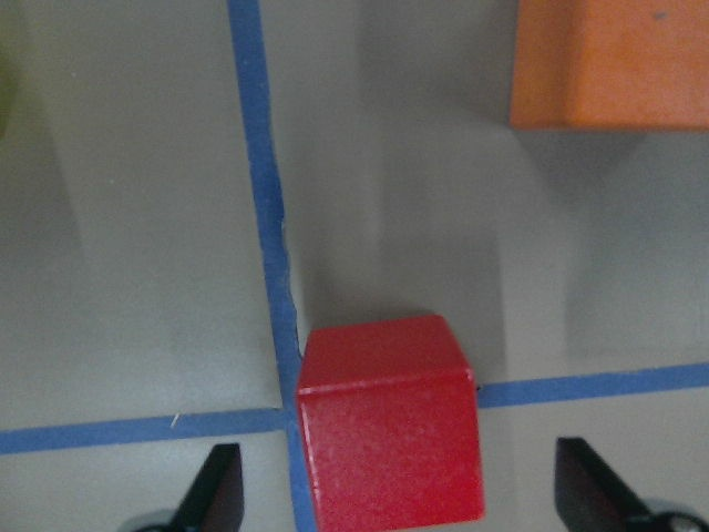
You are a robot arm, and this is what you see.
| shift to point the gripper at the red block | 0 centimetres left; 2 centimetres up. |
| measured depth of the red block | 14 centimetres. |
